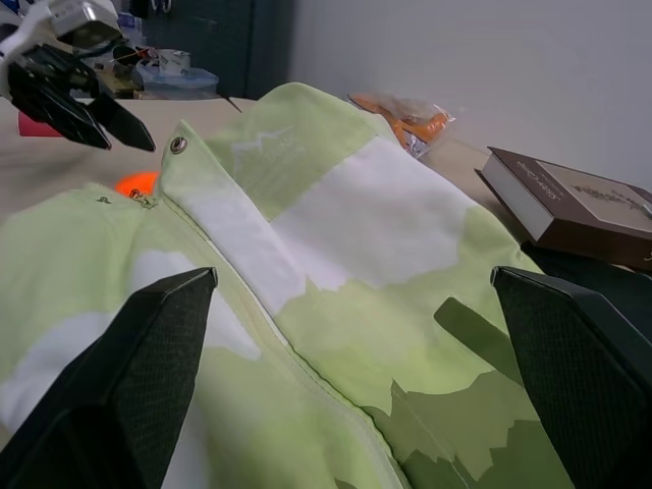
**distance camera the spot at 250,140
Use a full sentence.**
The spot at 250,140 has a depth from the camera of 29.5cm.

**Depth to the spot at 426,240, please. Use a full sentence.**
From the lens, the spot at 426,240 is about 28.1cm away.

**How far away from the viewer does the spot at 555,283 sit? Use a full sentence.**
The range from the camera to the spot at 555,283 is 8.1cm.

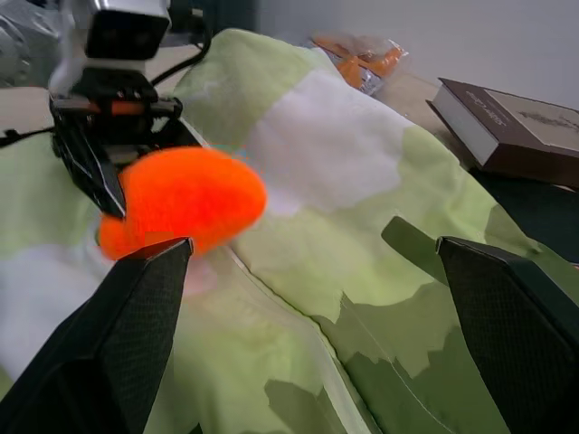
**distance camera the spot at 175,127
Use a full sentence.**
The spot at 175,127 has a depth from the camera of 24.4cm.

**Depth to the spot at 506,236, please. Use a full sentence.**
From the lens, the spot at 506,236 is about 28.0cm away.

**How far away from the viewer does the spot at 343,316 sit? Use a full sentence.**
The range from the camera to the spot at 343,316 is 21.3cm.

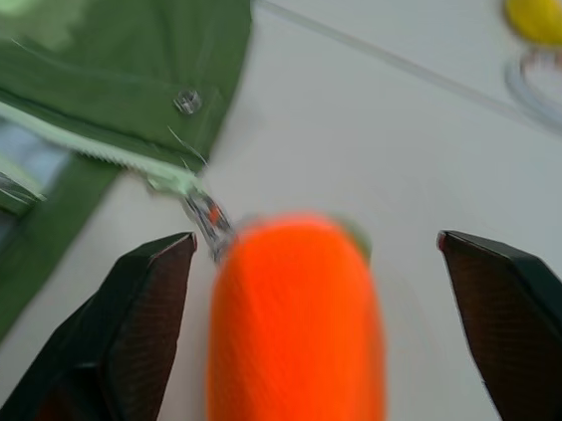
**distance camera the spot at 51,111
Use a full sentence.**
The spot at 51,111 has a depth from the camera of 17.5cm.

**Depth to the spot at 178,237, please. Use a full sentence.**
From the lens, the spot at 178,237 is about 9.4cm away.

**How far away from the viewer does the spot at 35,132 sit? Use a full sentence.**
The range from the camera to the spot at 35,132 is 16.7cm.

